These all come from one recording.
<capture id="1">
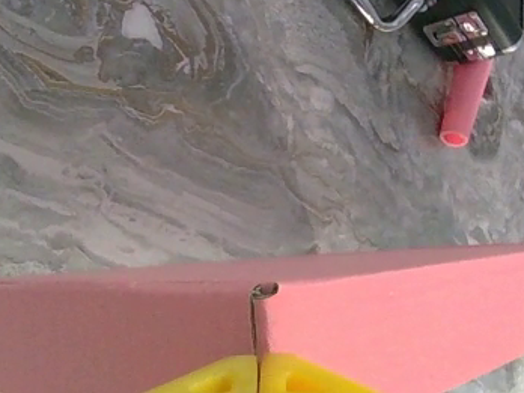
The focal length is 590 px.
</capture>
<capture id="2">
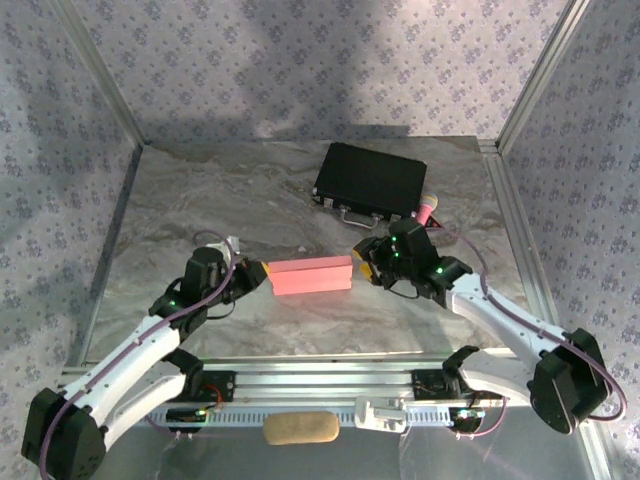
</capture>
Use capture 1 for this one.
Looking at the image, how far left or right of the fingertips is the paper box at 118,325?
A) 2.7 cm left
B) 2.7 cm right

A

